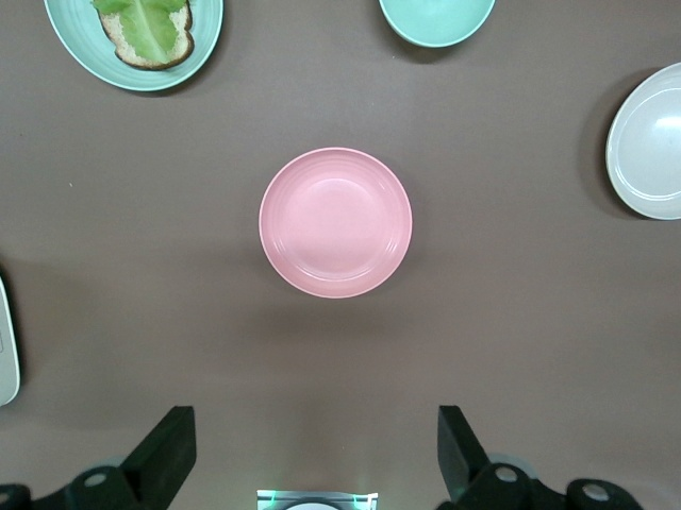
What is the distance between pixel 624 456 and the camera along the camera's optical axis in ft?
2.170

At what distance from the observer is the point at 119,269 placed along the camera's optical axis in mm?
566

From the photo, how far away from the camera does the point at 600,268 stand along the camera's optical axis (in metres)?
0.583

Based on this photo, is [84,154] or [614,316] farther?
[614,316]

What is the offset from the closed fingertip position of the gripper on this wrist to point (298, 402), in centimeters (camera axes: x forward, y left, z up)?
(45.9, 5.8, -15.4)

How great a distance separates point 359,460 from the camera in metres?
0.651

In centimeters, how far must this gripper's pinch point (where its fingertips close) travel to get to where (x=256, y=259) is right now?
42.4

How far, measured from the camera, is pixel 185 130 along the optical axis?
52.4cm

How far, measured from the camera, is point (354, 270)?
57.0 centimetres

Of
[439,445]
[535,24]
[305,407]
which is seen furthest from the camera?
[305,407]

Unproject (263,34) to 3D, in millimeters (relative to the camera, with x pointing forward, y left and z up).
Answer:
(499, 98, 275)

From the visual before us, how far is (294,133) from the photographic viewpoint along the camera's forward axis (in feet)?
1.738

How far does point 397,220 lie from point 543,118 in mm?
230

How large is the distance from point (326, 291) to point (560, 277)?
334 mm

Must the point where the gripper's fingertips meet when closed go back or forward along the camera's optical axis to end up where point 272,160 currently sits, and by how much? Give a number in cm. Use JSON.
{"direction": "forward", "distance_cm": 37.4}

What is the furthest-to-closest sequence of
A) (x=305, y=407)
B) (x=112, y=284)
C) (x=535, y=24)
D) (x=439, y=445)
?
(x=305, y=407)
(x=112, y=284)
(x=535, y=24)
(x=439, y=445)

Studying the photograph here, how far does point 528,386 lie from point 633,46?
48.2cm

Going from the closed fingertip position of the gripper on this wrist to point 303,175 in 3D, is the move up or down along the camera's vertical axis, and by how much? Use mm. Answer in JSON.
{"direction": "up", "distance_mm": 171}

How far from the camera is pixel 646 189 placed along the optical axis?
1.787 ft

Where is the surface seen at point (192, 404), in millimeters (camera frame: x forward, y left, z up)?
(619, 229, -219)

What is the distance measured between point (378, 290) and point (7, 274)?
1.683 ft

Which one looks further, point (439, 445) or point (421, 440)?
point (421, 440)

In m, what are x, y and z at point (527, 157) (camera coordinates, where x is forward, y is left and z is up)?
(0.543, -0.243, 0.135)

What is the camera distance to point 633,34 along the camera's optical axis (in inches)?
20.02

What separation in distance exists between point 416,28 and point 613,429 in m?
0.664

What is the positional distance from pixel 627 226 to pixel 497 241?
7.20 inches
